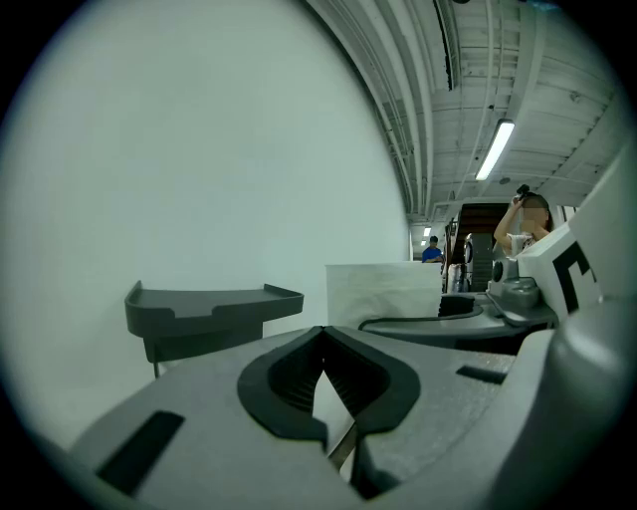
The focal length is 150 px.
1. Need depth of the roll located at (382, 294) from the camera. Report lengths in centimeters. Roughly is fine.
That's 10cm.
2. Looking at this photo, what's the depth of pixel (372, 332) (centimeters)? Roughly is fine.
Pixel (372, 332) sits about 9cm away.
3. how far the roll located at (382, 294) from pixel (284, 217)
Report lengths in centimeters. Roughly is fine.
Just about 23cm.
